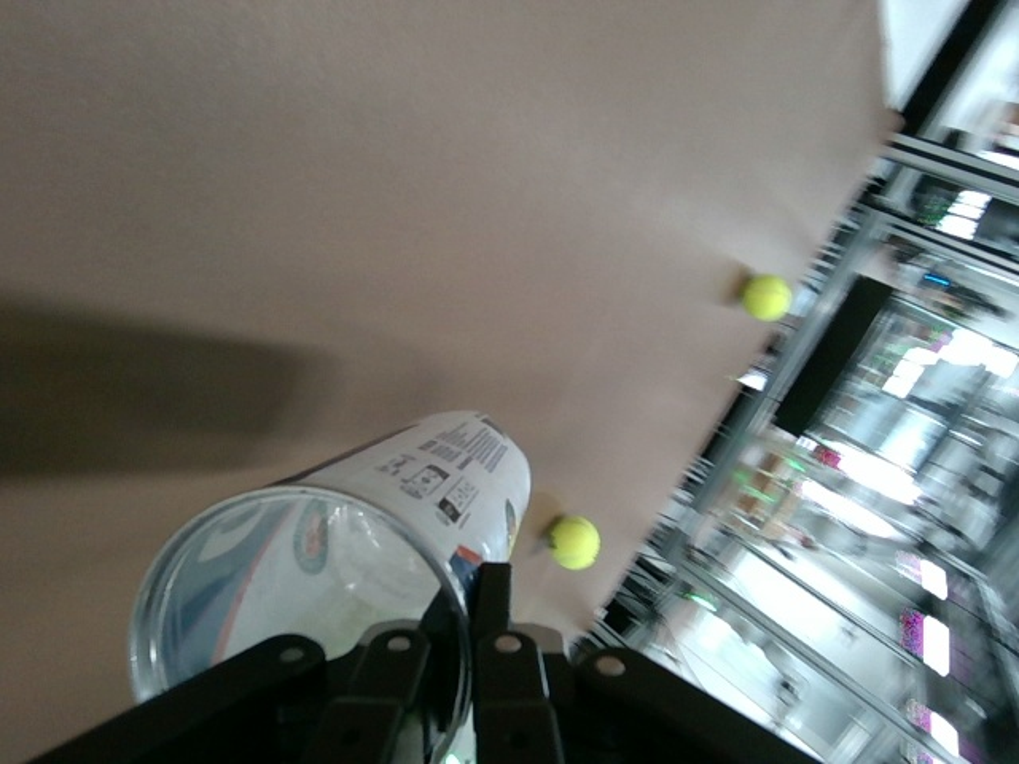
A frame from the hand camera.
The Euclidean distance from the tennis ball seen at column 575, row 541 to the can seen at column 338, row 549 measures 626 millimetres.
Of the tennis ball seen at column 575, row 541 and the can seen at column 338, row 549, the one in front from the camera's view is the can.
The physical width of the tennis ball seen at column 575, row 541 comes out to 65 millimetres.
